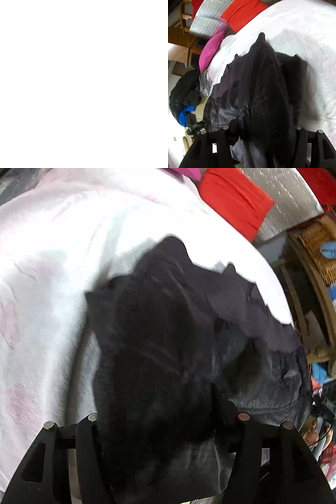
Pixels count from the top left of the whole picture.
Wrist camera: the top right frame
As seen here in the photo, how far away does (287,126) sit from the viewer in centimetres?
6.3

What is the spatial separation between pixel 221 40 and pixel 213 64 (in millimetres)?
226

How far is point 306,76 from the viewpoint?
116 millimetres

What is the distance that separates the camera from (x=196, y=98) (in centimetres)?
69.4

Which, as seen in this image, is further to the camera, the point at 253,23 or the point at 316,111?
the point at 253,23

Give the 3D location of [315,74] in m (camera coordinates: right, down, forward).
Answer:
(0.107, -0.020, 0.104)

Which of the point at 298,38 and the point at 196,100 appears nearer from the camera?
the point at 298,38

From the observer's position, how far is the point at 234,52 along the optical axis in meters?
0.41

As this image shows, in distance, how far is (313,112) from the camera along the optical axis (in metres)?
0.09

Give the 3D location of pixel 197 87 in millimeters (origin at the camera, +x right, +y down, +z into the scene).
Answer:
(-637, 23, 765)

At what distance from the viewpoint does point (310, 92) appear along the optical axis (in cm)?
10.5

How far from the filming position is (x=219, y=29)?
2.447 ft

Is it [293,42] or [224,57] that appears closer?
[293,42]

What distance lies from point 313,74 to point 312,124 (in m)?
0.09

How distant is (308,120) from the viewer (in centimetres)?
9.3

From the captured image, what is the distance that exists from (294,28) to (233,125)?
0.26 m

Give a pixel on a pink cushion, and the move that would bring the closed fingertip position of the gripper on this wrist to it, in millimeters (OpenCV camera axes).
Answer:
(211, 51), offset (-342, -307, 414)

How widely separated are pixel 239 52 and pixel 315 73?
1.099 ft
